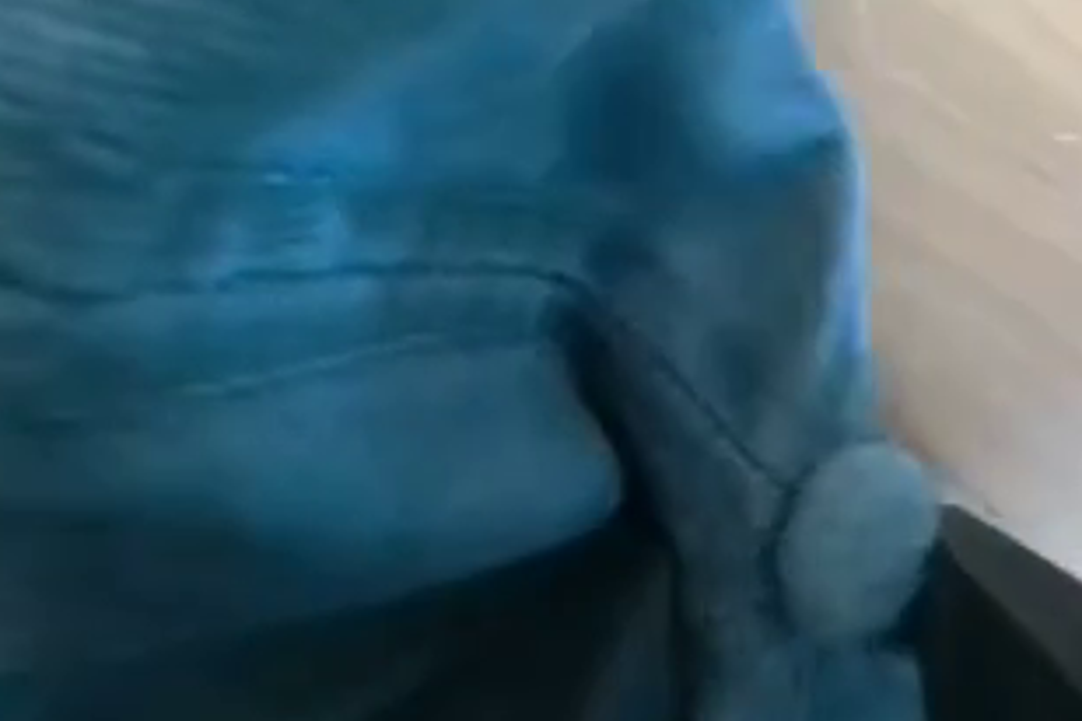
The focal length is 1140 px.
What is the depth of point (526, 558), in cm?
9.4
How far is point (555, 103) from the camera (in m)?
0.091
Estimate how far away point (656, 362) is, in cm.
9.6
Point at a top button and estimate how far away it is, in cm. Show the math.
Pixel: (852, 537)
Endpoints: (818, 635), (896, 448)
Span in pixels = √((896 - 818)² + (635 - 448)²) = 203 px
Real span ≈ 1.7 cm
Distance = focal length × real span / span in pixels = 1140 × 1.7 / 203 = 9.5 cm
